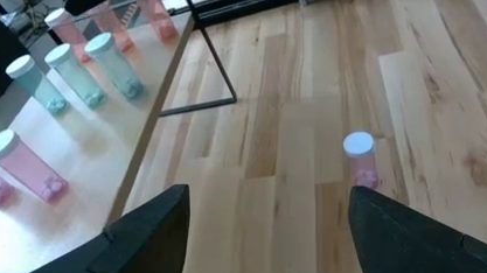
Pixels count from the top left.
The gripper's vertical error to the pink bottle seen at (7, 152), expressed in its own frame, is 5 centimetres down.
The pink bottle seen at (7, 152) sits 24 centimetres from the gripper's fingertips.
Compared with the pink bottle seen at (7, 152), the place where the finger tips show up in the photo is lower.
